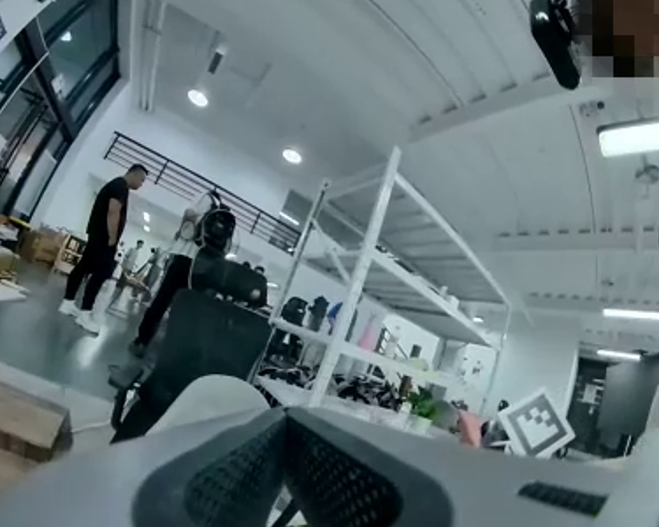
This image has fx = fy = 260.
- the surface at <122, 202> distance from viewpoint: 6.0 ft
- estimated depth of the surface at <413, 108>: 6.3 ft
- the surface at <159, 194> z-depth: 18.2 ft
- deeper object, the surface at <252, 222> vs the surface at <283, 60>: The surface at <252, 222>
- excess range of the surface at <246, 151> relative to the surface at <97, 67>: 12.1 ft
